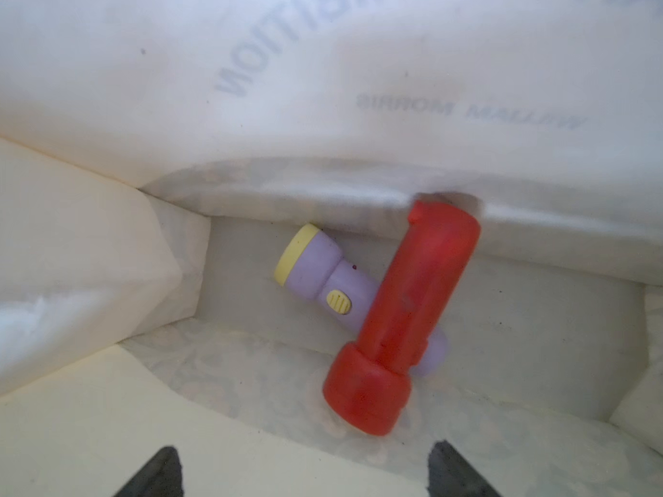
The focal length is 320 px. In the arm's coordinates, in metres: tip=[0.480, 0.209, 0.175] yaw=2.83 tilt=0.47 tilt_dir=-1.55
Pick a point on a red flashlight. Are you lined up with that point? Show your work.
Red flashlight: at (368, 386)
Going straight down, the gripper lands at: (332, 370)
Gap right in the image ≈ 0.021 m
Gap up in the image ≈ -0.003 m
Image right, in the arm's axes = (cos(yaw), sin(yaw)) = (cos(2.83), sin(2.83)) = (-0.952, 0.307)
Image up, in the arm's axes = (-sin(yaw), cos(yaw)) = (-0.307, -0.952)
Move = gap right · image right + gap up · image up = 0.021 · (-0.952, 0.307) + (-0.003) · (-0.307, -0.952) = (-0.019, 0.009) m
Target = tip + move = (0.480, 0.209) + (-0.019, 0.009) = (0.461, 0.218) m
Distance to move = √((-0.019)² + 0.009²) = 0.021 m
Lined up (within 0.02 m)? 0.021 ≥ 0.02, so no
